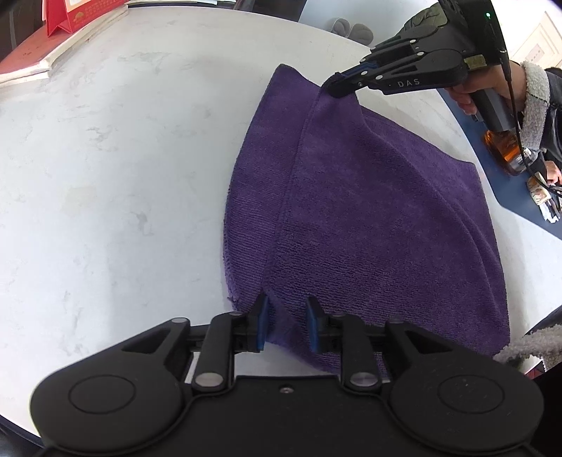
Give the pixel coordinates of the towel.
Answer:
(369,210)

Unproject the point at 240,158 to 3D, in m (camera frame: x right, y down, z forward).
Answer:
(-0.034, -0.060, 0.184)

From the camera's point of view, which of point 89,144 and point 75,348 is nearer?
point 75,348

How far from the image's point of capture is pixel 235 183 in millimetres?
172

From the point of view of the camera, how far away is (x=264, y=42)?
29.1cm

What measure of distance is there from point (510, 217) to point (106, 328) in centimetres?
56.0

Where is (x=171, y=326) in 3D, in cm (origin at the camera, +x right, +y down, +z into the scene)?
(-4.3, 3.2, 8.8)

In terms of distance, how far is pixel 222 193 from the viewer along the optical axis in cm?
16.7

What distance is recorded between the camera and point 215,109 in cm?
20.0

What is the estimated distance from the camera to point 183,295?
13.3 cm

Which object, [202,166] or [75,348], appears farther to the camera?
[202,166]

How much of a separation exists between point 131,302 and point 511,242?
492mm

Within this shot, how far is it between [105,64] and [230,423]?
344 mm

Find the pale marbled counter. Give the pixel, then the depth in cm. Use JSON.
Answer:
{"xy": [105, 175], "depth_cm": 14.6}

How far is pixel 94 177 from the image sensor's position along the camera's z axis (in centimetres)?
14.3

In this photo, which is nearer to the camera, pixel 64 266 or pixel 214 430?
pixel 214 430

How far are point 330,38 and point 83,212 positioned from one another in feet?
1.624

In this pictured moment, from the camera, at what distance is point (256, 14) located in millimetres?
352

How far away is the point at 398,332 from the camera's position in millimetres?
84
